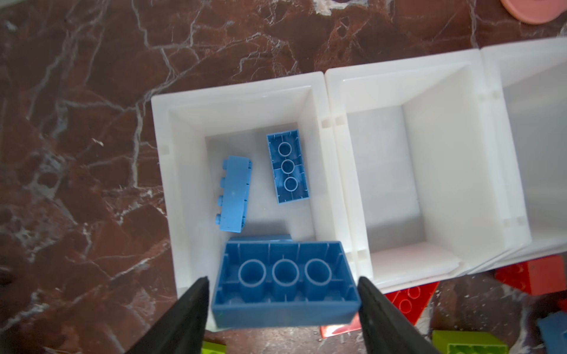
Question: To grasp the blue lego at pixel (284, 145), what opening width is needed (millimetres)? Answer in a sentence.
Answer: The width across the blue lego at pixel (284, 145) works out to 30 mm.

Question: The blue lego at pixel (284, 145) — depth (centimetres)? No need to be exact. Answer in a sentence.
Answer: The distance between the lens and the blue lego at pixel (284, 145) is 19 cm.

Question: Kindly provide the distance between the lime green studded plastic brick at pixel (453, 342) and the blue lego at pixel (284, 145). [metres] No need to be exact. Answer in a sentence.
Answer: The 3D distance between the lime green studded plastic brick at pixel (453, 342) and the blue lego at pixel (284, 145) comes to 0.25 m.

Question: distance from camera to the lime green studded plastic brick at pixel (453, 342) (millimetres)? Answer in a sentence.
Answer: Measured from the camera, the lime green studded plastic brick at pixel (453, 342) is 200 mm away.

